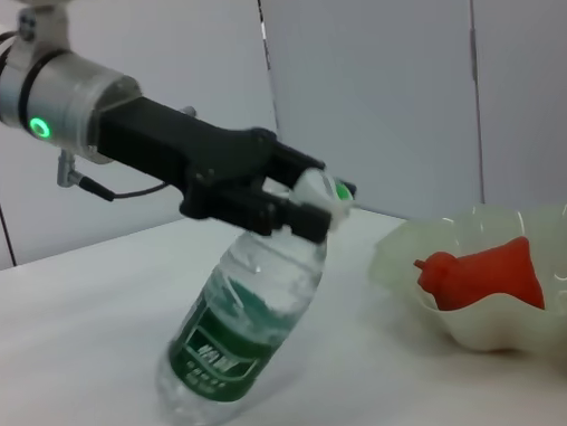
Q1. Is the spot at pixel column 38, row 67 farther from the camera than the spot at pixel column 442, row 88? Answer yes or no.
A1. No.

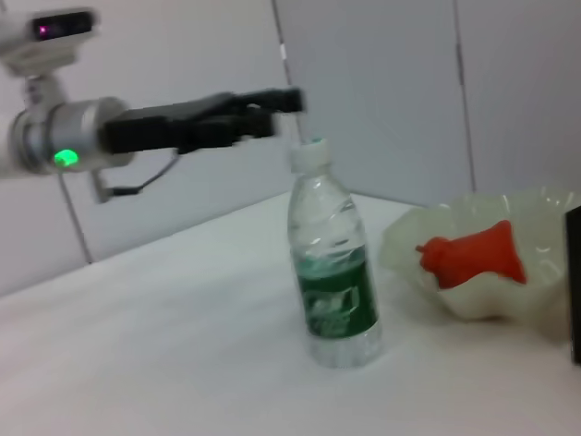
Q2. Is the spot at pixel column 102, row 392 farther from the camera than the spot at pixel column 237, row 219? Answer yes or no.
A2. No.

